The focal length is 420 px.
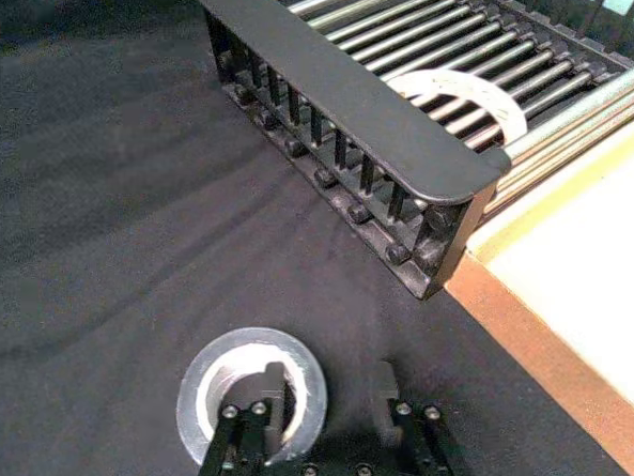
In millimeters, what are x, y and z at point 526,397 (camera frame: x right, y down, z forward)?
(92, 70, 183)

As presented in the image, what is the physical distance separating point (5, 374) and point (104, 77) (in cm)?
23.4

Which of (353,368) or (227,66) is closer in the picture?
(353,368)

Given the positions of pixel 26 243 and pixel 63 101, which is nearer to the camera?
pixel 26 243

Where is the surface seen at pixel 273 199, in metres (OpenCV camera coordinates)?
(-0.026, -0.023, 0.253)

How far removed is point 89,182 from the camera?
0.266m

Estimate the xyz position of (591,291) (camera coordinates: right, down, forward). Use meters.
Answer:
(0.138, 0.027, 0.210)

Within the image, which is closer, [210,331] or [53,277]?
[210,331]

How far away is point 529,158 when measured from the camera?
0.576ft

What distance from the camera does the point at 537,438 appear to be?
0.569ft

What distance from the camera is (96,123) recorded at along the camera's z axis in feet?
0.979

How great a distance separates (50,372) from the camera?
0.196 meters

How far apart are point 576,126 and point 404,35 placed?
18.6 cm

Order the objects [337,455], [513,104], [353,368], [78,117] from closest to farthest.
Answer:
[337,455] < [353,368] < [513,104] < [78,117]

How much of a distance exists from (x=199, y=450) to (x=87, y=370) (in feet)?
0.239

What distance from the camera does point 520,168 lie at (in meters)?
0.175

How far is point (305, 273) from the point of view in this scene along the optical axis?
22.3cm

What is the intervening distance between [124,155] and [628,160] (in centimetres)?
31.9

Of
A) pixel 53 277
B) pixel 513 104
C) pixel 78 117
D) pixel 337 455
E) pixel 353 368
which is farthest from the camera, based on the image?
pixel 78 117

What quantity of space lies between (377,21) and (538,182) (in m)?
0.214

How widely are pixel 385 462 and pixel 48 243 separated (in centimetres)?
21.5

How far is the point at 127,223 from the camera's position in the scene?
246mm

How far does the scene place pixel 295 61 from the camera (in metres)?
0.185
